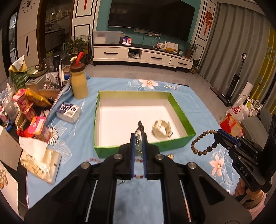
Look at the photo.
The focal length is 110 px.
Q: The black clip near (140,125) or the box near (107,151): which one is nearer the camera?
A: The box
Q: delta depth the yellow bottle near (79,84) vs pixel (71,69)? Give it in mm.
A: 50 millimetres
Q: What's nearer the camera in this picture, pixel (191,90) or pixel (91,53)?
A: Pixel (191,90)
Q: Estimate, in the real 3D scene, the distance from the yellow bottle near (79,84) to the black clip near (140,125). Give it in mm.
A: 281 millimetres
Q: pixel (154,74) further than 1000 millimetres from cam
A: Yes
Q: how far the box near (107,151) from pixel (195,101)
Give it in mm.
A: 532 millimetres
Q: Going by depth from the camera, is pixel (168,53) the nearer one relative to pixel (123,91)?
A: No
